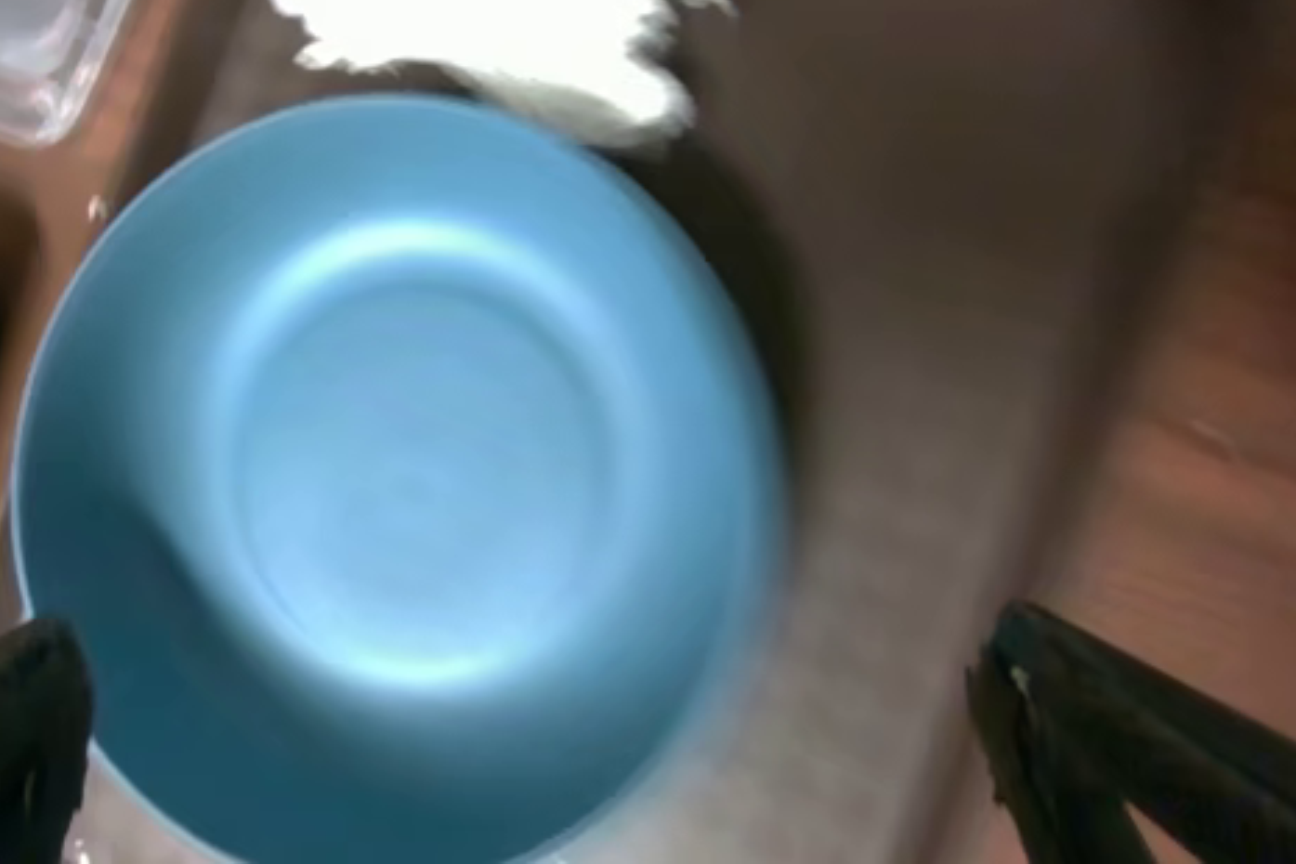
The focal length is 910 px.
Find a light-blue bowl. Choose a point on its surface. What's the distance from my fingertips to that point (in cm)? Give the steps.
Where the fingertips would meet: pixel (516, 691), depth ≈ 9.5 cm
Light-blue bowl: pixel (399, 464), depth ≈ 27.1 cm
Ahead = object depth − fingertip depth = 27.1 − 9.5 = 17.6 cm
Right of the fingertips ≈ -3.5 cm
Down from the fingertips ≈ -0.3 cm
Total distance = √(ahead² + right² + down²) = √(17.6² + (-3.5)² + (-0.3)²) = 17.9 cm
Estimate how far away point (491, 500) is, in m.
0.265
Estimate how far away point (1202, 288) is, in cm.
23.3
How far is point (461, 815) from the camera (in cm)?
24.3
